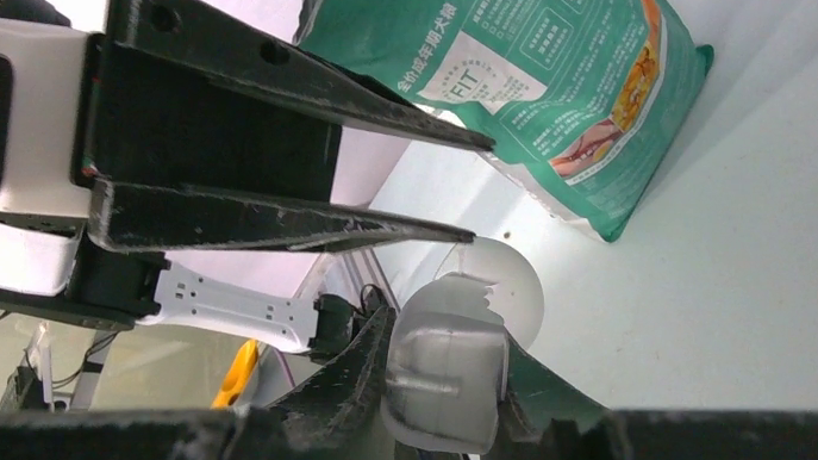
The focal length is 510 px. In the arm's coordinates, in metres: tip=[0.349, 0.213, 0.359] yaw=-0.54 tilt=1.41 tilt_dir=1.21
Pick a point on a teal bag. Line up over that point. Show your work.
Teal bag: at (545, 49)
Going straight down, the gripper lands at: (805, 419)
Error right in the picture: about -0.026 m
Error up in the picture: about 0.212 m
Picture right, in the arm's axes = (cos(yaw), sin(yaw)) = (cos(-0.54), sin(-0.54)) = (0.858, -0.514)
Picture up, in the arm's axes = (-sin(yaw), cos(yaw)) = (0.514, 0.858)
Move = error right * picture right + error up * picture up = -0.026 * (0.858, -0.514) + 0.212 * (0.514, 0.858) = (0.087, 0.195) m
Target = tip + move = (0.349, 0.213) + (0.087, 0.195) = (0.436, 0.408) m
Length of the move = sqrt(0.087^2 + 0.195^2) = 0.214 m
Already lined up (within 0.02 m)? 0.214 >= 0.02, so no
